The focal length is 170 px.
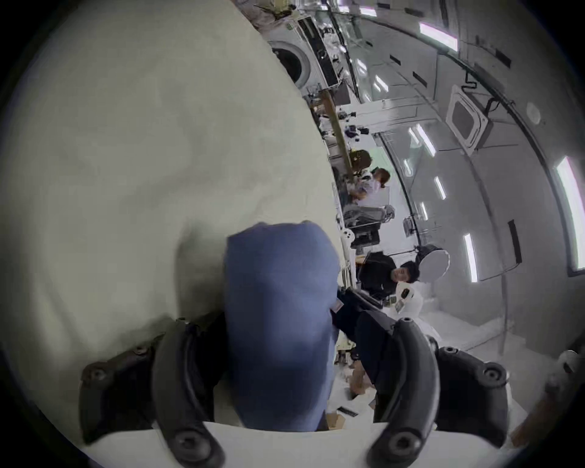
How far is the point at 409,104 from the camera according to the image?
4248mm

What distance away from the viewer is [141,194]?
65mm

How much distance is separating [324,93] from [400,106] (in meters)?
6.262

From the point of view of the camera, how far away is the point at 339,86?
3.992 feet

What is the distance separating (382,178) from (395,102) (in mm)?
5576

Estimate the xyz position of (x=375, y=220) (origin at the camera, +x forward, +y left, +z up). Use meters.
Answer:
(1.975, -1.018, 0.177)

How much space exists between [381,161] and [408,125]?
249.9 cm

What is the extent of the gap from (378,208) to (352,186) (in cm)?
44.2

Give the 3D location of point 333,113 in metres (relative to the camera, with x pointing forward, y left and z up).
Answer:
(1.151, -0.330, 0.970)

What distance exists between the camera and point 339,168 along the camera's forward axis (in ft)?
7.187

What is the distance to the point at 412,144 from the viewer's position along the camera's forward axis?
5381 millimetres

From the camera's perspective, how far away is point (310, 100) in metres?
1.099

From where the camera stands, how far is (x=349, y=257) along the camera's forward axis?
2.294ft

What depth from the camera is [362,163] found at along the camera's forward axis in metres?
1.834

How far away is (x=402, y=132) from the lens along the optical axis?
553.2cm

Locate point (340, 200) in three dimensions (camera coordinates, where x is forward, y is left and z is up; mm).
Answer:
(2091, -602, 429)

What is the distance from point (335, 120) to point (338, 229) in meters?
1.108

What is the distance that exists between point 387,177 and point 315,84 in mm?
1561
